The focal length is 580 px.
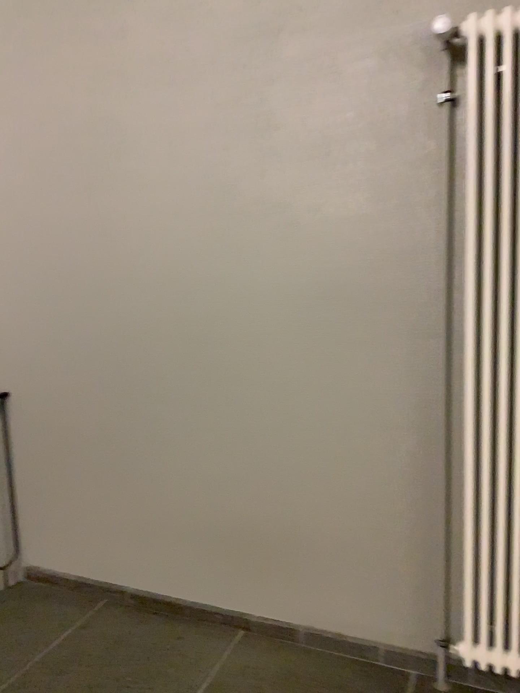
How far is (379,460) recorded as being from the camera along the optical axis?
6.63 feet

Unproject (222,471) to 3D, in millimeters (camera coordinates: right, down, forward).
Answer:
(-147, 527, 2293)

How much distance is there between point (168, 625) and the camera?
2.35m

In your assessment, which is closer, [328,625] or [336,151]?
[336,151]

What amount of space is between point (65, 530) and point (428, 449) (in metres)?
1.73

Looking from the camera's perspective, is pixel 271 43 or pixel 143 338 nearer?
pixel 271 43

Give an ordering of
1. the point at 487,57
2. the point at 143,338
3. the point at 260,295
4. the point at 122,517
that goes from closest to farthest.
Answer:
the point at 487,57, the point at 260,295, the point at 143,338, the point at 122,517

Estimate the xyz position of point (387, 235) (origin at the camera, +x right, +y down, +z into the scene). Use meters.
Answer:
(0.43, -0.34, 1.91)

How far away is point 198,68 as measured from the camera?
2.10 metres

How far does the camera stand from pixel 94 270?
242 cm

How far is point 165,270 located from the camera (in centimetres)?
228

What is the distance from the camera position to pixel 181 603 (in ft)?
8.01

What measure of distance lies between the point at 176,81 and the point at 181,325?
3.01 feet

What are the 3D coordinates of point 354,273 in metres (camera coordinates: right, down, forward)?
(0.33, -0.22, 1.97)

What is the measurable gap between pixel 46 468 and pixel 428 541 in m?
1.73

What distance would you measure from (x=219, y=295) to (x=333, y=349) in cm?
49

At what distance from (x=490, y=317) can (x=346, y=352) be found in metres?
0.49

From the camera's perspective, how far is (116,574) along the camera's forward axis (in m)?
2.58

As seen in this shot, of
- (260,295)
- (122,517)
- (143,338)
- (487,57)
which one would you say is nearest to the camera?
(487,57)

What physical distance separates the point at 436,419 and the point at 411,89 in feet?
3.50

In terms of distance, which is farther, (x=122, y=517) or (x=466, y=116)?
(x=122, y=517)

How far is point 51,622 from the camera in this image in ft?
7.82

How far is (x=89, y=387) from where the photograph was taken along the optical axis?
252 cm
